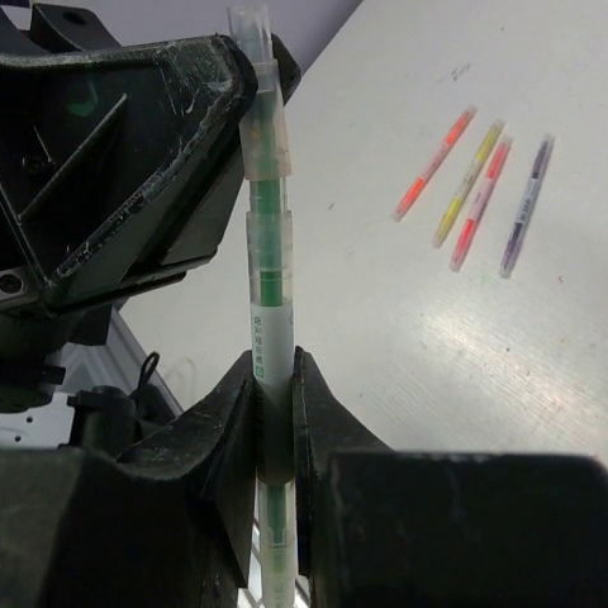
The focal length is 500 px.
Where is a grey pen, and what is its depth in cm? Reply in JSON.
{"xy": [545, 151], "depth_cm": 48.2}
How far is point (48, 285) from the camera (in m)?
0.136
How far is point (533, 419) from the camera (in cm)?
39.7
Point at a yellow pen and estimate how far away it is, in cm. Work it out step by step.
Pixel: (489, 142)
Endpoints: (434, 246), (500, 119)
Apparent size = sqrt((500 - 434)^2 + (246 - 119)^2) = 143 px
Actual size ≈ 15.7 cm
Distance = focal length * actual size / apparent size = 500 * 15.7 / 143 = 54.9 cm
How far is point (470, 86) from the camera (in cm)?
56.5
